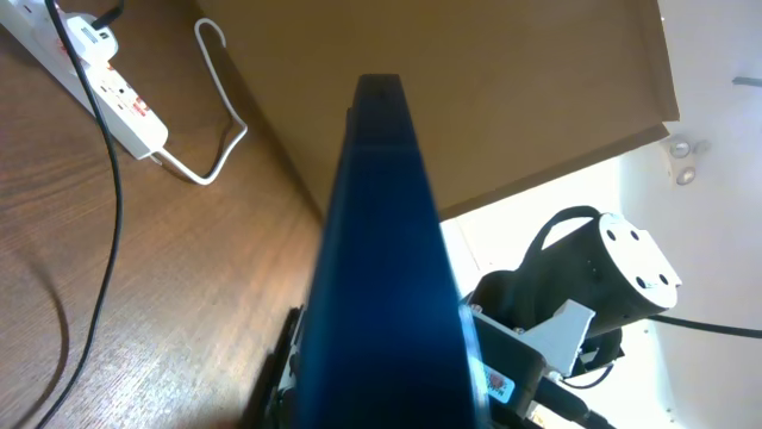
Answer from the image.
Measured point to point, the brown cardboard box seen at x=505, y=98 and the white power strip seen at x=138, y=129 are 67.2cm apart.
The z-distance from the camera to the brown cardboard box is 81.2cm.
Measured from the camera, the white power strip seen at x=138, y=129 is 44.3cm away.
